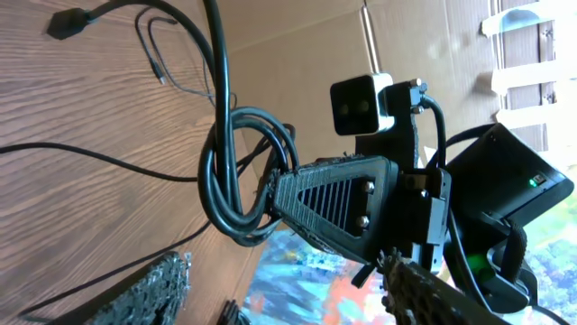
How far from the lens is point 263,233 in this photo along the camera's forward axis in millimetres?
148

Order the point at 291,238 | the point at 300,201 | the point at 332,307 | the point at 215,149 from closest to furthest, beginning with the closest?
the point at 215,149, the point at 300,201, the point at 291,238, the point at 332,307

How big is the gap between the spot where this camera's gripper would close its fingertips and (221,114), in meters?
0.061

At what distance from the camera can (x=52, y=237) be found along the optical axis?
315 mm

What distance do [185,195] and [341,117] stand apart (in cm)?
42.8

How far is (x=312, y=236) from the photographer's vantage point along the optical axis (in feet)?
0.552

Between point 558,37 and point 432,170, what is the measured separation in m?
0.830

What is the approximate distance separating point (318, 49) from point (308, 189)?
72.7cm

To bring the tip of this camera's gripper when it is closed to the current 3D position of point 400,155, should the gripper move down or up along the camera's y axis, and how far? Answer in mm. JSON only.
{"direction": "up", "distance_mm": 39}

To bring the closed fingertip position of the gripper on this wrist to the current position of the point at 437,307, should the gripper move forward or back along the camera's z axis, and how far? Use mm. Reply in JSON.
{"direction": "back", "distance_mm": 27}

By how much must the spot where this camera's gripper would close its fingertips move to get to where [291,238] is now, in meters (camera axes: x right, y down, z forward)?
(0.009, 0.235, 0.948)

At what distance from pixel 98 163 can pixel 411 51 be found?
75.2cm

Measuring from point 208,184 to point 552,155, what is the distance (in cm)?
103.2

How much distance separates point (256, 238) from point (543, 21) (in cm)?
91.2

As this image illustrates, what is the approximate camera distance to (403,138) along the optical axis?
0.208 m

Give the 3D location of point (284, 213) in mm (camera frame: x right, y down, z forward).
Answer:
(-3, 26, 151)

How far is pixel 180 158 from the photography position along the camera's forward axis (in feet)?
1.896

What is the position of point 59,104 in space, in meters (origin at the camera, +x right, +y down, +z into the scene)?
(-0.282, -0.072, 0.355)

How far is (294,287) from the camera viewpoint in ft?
3.679

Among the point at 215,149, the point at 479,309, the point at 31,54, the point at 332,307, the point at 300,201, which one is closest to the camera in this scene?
the point at 479,309

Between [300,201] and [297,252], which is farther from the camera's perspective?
[297,252]

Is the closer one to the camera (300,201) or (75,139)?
(300,201)

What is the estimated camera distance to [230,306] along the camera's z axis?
611 mm

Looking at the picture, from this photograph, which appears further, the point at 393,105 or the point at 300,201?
the point at 393,105

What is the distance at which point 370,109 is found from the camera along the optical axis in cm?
20.3

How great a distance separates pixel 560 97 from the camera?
0.753 meters

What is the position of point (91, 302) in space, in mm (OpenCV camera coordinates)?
(-42, 30, 61)
